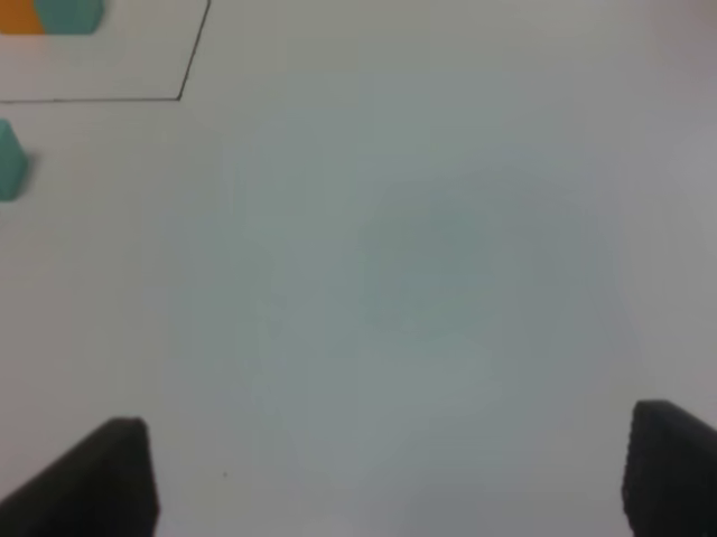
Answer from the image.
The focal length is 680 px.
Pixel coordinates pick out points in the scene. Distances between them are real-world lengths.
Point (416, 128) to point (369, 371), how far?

205 millimetres

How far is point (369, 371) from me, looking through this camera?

383 millimetres

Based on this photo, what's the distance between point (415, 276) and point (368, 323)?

45 millimetres

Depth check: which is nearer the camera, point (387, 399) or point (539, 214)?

Point (387, 399)

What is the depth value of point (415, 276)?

422 millimetres

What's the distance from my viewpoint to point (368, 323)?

402 millimetres

